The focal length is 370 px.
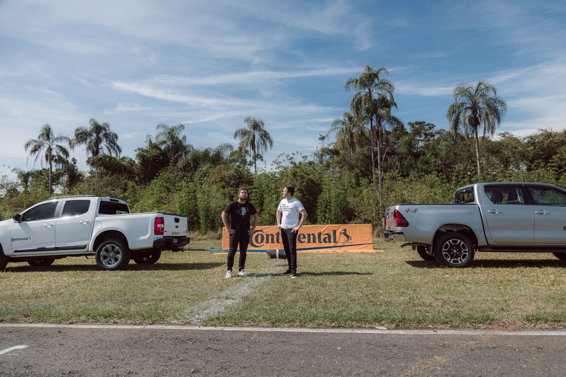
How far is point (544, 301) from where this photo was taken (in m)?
5.05

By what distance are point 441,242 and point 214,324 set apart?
5.99 meters

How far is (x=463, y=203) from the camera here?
9484 millimetres

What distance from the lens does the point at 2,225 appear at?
9.93 m

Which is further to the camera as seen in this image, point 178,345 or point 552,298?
point 552,298

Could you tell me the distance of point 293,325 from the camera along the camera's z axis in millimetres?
4406

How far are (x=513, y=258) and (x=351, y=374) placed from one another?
360 inches

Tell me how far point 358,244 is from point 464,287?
7.63 metres

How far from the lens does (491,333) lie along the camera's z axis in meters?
3.98

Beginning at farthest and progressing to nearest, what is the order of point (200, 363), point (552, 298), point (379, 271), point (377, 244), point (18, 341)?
point (377, 244) > point (379, 271) > point (552, 298) > point (18, 341) > point (200, 363)

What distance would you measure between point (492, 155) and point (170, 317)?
45065mm

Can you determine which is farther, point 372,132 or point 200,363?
point 372,132

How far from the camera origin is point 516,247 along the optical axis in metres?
8.36

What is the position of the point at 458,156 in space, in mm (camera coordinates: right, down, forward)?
(20121, -3645, 41969)

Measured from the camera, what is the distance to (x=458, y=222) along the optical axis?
8484mm

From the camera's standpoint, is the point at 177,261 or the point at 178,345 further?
the point at 177,261

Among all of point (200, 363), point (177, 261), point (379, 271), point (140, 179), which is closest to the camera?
point (200, 363)

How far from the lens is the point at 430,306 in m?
4.98

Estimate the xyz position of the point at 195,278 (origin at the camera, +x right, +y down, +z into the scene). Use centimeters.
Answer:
(-183, 189, 768)

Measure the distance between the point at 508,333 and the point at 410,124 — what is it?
51004 millimetres

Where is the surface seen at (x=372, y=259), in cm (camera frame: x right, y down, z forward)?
(255, 201, 1043)

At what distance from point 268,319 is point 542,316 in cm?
330

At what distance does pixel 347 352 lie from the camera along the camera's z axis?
355 centimetres
